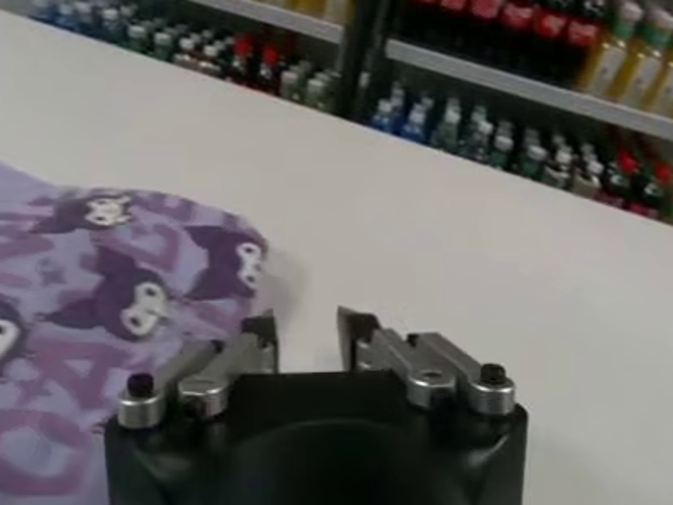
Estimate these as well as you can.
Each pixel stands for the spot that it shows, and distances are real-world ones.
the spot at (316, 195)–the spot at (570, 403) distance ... 22.0 cm.
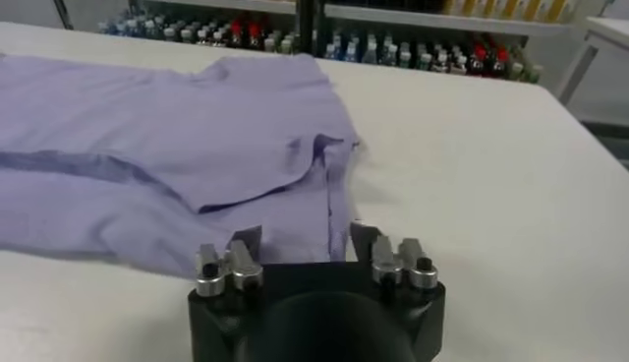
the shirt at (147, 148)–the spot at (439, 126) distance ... 33.4 cm.
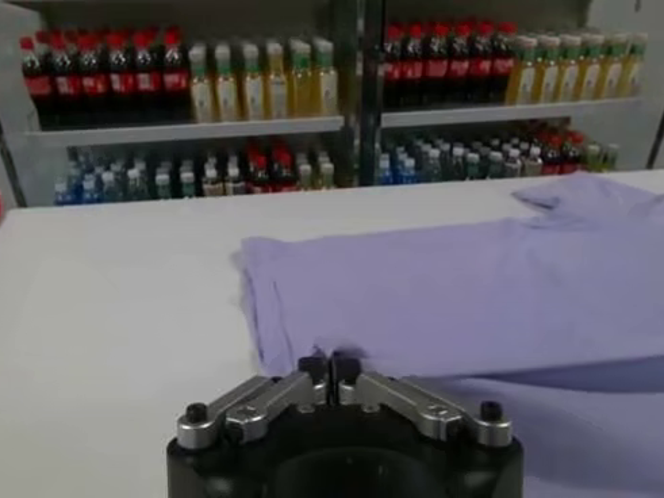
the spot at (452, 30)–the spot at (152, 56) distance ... 85.8 cm.
